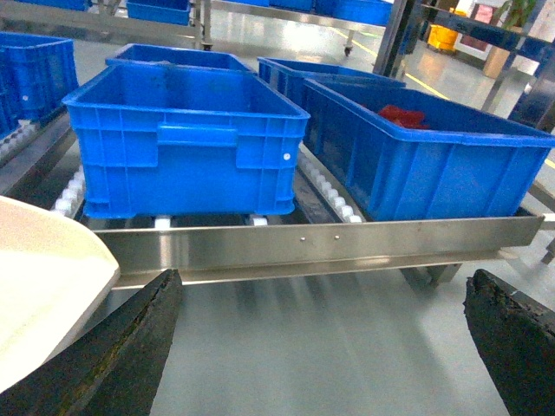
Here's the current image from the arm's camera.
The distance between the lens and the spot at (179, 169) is 49.0 centimeters.
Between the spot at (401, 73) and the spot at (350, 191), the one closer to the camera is the spot at (350, 191).
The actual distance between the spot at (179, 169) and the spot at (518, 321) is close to 46.7 centimeters.
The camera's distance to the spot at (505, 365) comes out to 8.0 centimeters.
